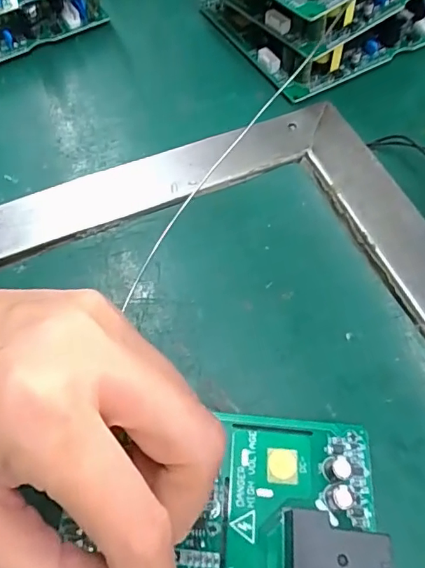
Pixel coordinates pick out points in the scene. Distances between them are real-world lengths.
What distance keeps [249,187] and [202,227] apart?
3.5 centimetres

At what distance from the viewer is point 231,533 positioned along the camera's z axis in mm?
196

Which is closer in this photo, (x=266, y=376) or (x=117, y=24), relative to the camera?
(x=266, y=376)

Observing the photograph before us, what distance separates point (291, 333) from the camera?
235 millimetres

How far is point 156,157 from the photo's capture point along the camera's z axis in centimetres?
26.7

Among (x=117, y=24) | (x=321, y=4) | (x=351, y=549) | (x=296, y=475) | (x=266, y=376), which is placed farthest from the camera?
(x=117, y=24)

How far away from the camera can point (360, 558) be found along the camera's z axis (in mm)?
176

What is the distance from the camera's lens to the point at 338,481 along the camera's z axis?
0.193 m

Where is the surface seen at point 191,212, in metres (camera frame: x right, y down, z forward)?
(-0.011, -0.037, 0.257)

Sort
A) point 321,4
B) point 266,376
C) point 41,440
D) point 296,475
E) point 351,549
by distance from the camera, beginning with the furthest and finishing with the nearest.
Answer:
point 321,4, point 266,376, point 296,475, point 351,549, point 41,440

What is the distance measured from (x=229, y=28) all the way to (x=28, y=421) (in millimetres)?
285

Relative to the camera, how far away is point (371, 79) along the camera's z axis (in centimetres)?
29.7

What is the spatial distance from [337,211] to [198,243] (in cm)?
7.3

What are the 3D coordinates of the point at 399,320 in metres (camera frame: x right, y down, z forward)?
(0.083, 0.015, 0.235)

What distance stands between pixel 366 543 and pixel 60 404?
4.48 inches

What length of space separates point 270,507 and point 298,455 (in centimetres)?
2.1

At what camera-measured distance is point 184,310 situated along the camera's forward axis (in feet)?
0.778

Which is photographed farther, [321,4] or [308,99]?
[308,99]

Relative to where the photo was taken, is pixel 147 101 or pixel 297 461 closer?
pixel 297 461

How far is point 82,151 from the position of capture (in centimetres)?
27.6

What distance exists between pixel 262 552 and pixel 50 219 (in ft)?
0.557

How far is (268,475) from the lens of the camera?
0.204m

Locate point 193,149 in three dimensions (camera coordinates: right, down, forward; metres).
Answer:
(-0.011, -0.074, 0.272)
